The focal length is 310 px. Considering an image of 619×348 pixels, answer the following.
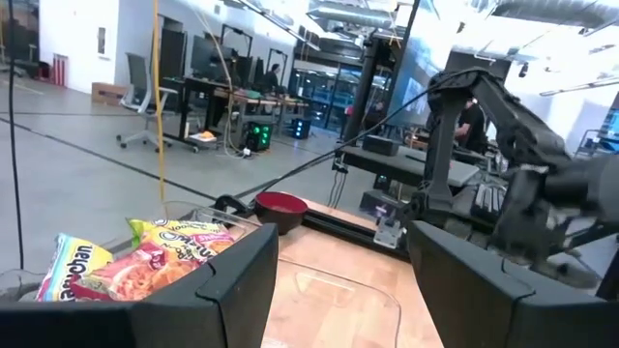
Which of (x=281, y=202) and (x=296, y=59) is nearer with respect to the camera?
(x=281, y=202)

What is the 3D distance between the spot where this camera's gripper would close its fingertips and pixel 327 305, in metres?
0.409

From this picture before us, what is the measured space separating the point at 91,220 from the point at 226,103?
284.7 cm

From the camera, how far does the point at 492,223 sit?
2.841ft

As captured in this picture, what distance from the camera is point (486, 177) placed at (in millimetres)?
1290

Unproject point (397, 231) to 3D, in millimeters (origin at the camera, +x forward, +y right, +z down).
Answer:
(766, 210, 134)

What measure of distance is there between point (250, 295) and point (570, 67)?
6.195 metres

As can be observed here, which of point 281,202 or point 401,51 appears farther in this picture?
point 401,51

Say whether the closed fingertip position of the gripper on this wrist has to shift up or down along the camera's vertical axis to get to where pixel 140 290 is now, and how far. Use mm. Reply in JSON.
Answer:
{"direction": "down", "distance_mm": 77}

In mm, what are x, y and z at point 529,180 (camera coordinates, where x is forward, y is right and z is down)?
(428, 300, 5)

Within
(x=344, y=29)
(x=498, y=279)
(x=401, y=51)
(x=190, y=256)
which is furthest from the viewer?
(x=344, y=29)

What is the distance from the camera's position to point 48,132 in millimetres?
3627

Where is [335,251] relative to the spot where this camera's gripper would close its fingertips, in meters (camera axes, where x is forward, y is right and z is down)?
(0.542, 0.038, 0.137)

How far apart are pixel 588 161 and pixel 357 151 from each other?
77.0cm

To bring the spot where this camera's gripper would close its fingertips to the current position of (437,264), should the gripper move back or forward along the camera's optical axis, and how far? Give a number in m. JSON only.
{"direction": "back", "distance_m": 0.025}

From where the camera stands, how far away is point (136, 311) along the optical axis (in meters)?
0.036

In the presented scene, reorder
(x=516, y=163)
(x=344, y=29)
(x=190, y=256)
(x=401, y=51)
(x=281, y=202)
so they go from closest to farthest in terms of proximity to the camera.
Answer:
(x=190, y=256) < (x=516, y=163) < (x=281, y=202) < (x=401, y=51) < (x=344, y=29)

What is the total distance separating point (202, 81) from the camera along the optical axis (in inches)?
158.36

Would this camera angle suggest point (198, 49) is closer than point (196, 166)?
No

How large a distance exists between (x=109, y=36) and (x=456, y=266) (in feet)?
22.237

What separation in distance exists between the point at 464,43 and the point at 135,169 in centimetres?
498.7

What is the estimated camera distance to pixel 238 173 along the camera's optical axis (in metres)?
3.735

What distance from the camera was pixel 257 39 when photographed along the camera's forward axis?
215.68 inches

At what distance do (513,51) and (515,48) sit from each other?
0.046m

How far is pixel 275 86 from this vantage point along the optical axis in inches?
210.69

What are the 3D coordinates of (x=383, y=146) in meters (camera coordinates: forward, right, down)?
(1.115, 0.254, -0.108)

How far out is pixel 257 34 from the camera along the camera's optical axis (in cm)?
546.3
